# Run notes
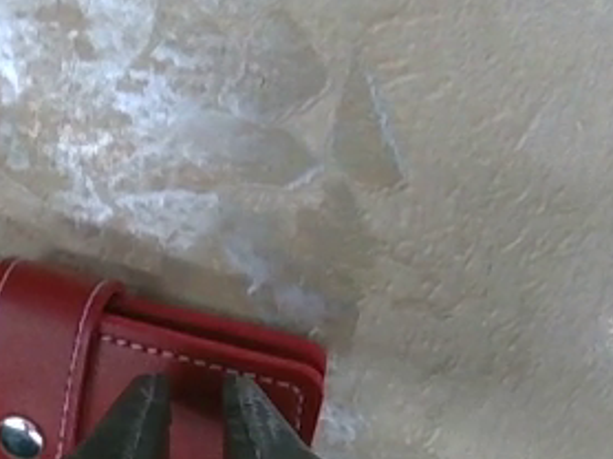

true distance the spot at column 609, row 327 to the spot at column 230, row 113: 7.6 centimeters
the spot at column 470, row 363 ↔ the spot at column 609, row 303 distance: 2.6 centimeters
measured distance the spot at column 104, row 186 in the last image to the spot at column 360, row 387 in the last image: 6.2 centimeters
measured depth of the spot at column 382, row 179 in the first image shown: 15.4 centimeters
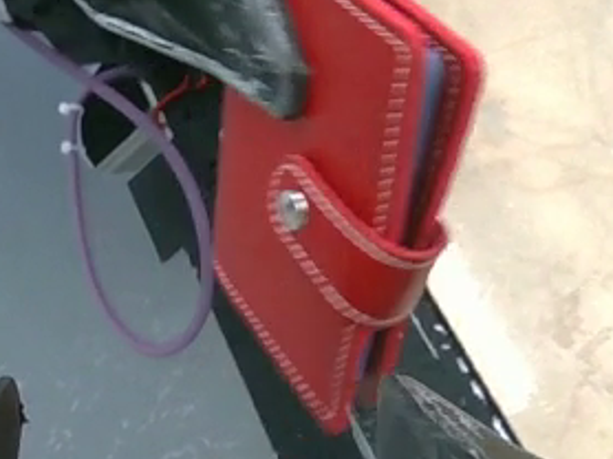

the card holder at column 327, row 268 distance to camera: 18.8 centimeters
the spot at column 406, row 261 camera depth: 17.6 centimeters
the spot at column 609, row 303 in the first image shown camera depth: 15.7 centimeters
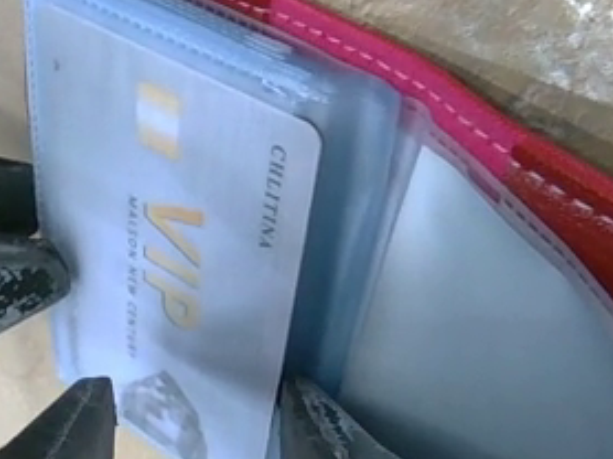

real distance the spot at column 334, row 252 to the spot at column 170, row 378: 5.2 centimeters
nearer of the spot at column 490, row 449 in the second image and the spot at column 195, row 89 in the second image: the spot at column 490, row 449 in the second image
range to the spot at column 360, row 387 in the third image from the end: 16.9 centimeters
